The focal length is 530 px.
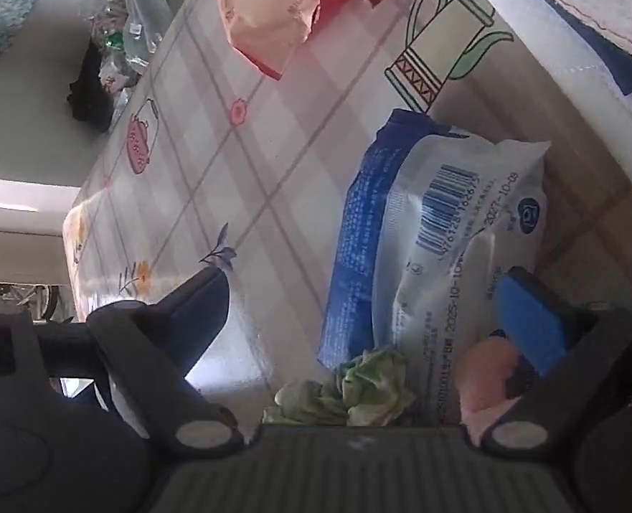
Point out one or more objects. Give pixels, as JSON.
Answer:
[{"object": "pink toy", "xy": [488, 372]}]

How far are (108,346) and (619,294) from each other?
0.564 ft

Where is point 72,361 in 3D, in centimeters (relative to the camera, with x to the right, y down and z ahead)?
(-4.1, 1.9, 8.3)

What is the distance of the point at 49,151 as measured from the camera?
5.361 ft

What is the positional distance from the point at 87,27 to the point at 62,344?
201.8 cm

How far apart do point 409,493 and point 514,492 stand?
0.44 inches

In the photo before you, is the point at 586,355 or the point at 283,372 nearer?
the point at 586,355

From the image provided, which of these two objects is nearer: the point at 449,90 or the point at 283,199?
the point at 449,90

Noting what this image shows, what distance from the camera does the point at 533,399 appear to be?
0.067 m

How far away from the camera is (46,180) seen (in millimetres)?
1576

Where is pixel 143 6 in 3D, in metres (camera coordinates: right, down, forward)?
(-0.518, -0.701, 1.386)

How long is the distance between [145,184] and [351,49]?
282 millimetres

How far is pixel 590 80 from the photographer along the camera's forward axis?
0.545 ft

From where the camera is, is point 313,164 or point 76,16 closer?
point 313,164

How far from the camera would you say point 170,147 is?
44.7 cm

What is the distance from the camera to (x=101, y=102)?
1.713 metres

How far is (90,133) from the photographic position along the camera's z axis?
1.775 metres

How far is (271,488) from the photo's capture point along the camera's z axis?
5.5 cm
